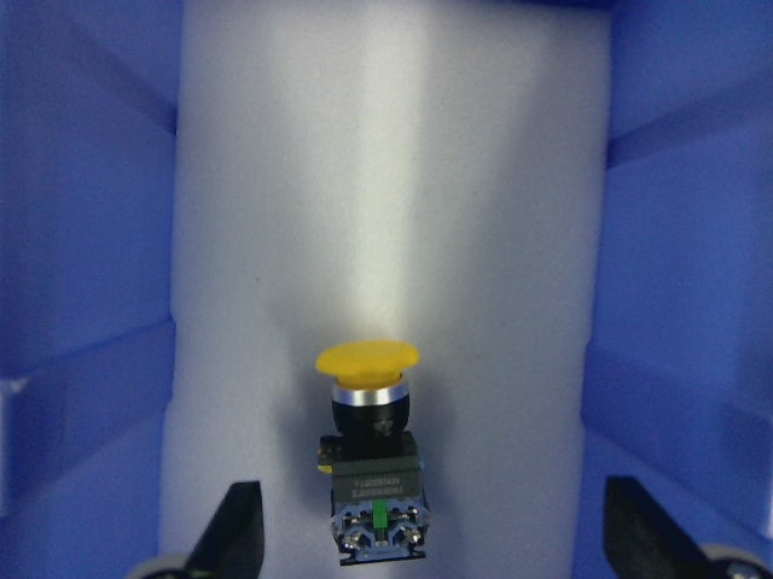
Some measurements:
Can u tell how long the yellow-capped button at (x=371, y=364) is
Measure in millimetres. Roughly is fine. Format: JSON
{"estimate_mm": 38}

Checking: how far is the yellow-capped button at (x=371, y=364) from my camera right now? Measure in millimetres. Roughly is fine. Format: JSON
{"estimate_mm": 207}

